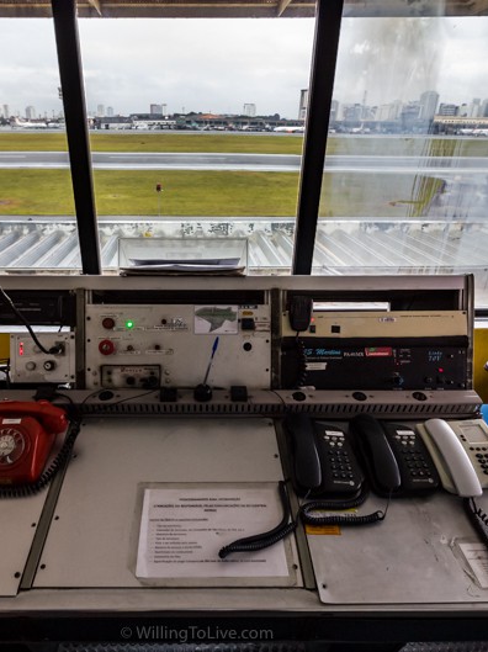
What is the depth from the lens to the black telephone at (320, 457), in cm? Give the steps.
Edges: (309, 417), (309, 498)
Physical size across the line of sight ≈ 20.0 cm
Size in the image = 498 − 417 = 81 px
Focal length ≈ 380 px
Depth = focal length × physical size / size in the image = 380 × 20.0 / 81 = 93.8 cm
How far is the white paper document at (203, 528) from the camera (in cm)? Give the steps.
Edges: (136, 545), (285, 545)
Physical size across the line of sight ≈ 32.8 cm
Size in the image = 285 − 136 = 149 px
Depth = focal length × physical size / size in the image = 380 × 32.8 / 149 = 83.7 cm
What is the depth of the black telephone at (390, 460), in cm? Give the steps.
Edges: (368, 415), (401, 496)
Physical size across the line of sight ≈ 22.1 cm
Size in the image = √((401 − 368)² + (496 − 415)²) = 87 px
Depth = focal length × physical size / size in the image = 380 × 22.1 / 87 = 96.5 cm
